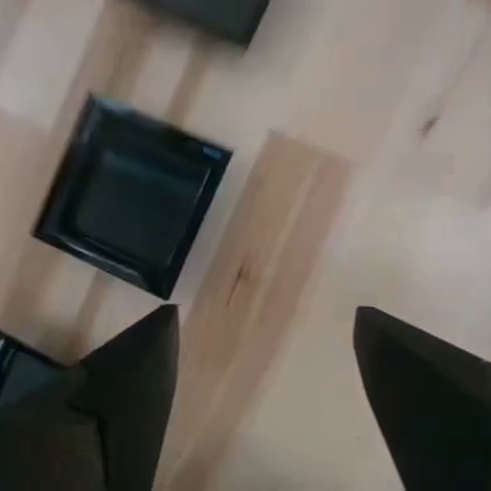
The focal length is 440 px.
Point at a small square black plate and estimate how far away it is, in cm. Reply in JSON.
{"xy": [138, 179], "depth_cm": 18.2}
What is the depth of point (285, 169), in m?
0.178
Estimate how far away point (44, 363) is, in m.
0.186
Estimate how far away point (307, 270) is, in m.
0.178
